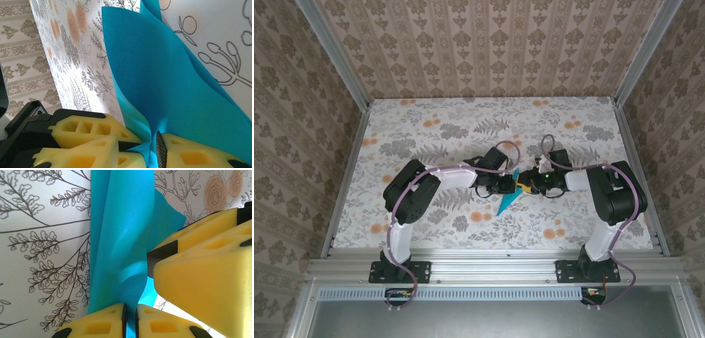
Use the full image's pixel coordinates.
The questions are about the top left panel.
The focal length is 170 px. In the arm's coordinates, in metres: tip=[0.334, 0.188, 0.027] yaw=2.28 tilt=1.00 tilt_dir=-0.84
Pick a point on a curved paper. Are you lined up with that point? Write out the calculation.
Curved paper: at (171, 84)
Going straight down, the gripper lands at: (155, 132)
Offset right in the picture ~ 0.008 m
Offset up in the picture ~ 0.034 m
Picture right, in the arm's axes = (cos(yaw), sin(yaw)) = (cos(2.28), sin(2.28)) = (-0.651, 0.759)
Picture up, in the arm's axes = (-sin(yaw), cos(yaw)) = (-0.759, -0.651)
Move = offset right * picture right + offset up * picture up = 0.008 * (-0.651, 0.759) + 0.034 * (-0.759, -0.651) = (-0.031, -0.016) m
New position = tip + move = (0.334, 0.188) + (-0.031, -0.016) = (0.303, 0.172) m
Length of the move = sqrt((-0.031)**2 + (-0.016)**2) = 0.035 m
Lined up (within 0.02 m)? 0.035 >= 0.02, so no
